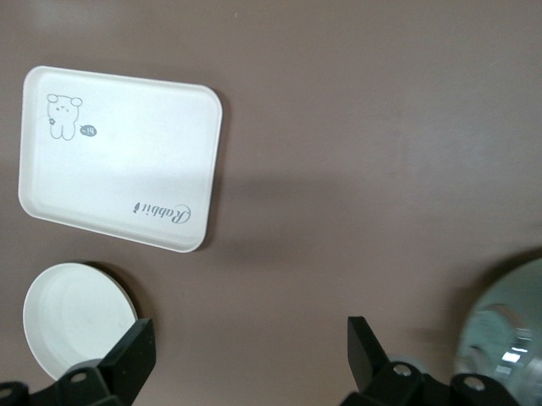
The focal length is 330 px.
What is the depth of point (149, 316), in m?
0.475
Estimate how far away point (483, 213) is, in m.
0.363
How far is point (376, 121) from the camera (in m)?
0.379
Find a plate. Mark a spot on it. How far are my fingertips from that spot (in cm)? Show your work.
Where the fingertips would meet: pixel (251, 323), depth ~ 16.4 cm
Plate: pixel (119, 150), depth ~ 45.4 cm
Forward = object depth - fingertip depth = 45.4 - 16.4 = 29.0 cm
Right of the fingertips ~ -20.3 cm
Down from the fingertips ~ -13.5 cm
Straight-line distance = sqrt(forward**2 + right**2 + down**2) = sqrt(29.0**2 + (-20.3)**2 + (-13.5)**2) = 37.9 cm
